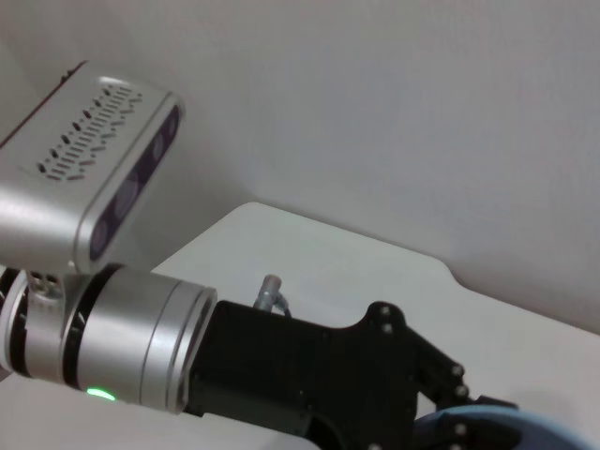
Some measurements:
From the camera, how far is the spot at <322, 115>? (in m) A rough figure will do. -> about 0.57 meters
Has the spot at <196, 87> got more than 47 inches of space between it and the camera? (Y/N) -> N
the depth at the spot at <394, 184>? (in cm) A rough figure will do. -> about 56 centimeters
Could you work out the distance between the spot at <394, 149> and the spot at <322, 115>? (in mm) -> about 89 millimeters
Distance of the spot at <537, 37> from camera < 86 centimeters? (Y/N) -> Y
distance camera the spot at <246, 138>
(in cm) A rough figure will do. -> about 71 centimeters
